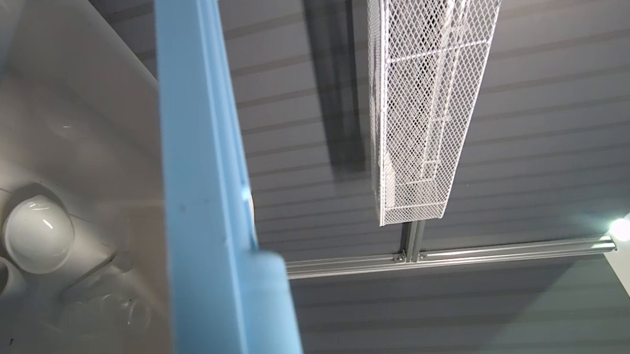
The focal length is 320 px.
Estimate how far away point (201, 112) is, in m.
0.069
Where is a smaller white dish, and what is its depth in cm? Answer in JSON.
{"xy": [39, 232], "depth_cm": 31.4}
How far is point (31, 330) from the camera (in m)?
0.300
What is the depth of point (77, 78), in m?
0.224
